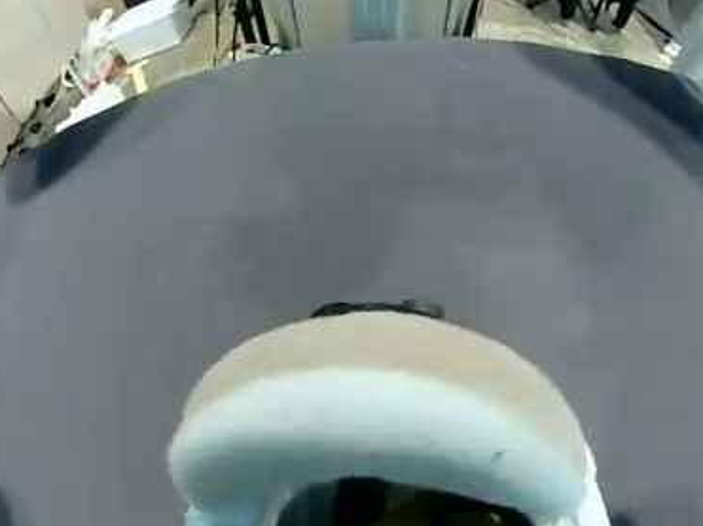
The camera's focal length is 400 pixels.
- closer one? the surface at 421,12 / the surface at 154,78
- the surface at 421,12
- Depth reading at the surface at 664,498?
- about 105 millimetres
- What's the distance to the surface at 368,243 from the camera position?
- about 171 millimetres
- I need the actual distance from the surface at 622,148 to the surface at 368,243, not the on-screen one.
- about 157 millimetres
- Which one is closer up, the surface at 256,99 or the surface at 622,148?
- the surface at 622,148
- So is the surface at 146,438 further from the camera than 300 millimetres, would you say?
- no
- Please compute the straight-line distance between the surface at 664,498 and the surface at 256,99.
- about 294 millimetres
